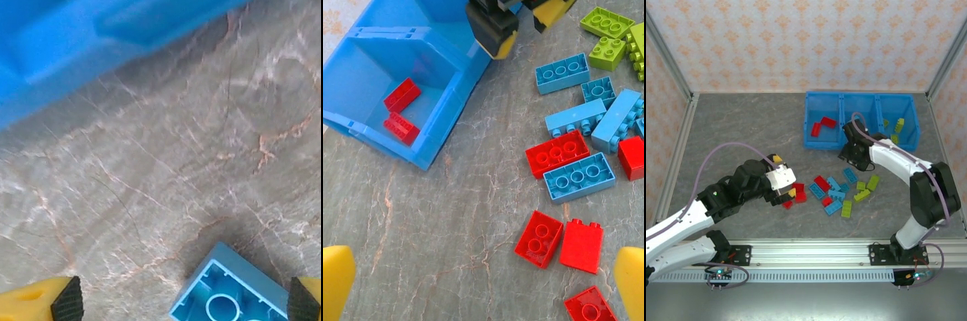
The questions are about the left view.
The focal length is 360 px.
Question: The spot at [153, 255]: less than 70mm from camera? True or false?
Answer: false

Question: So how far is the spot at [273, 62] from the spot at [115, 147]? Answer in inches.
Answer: about 3.0in

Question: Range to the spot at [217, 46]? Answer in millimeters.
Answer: about 145mm

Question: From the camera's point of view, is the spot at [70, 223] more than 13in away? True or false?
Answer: false

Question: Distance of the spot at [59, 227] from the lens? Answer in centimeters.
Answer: about 18.0cm

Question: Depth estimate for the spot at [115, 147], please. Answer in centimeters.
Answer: about 16.5cm

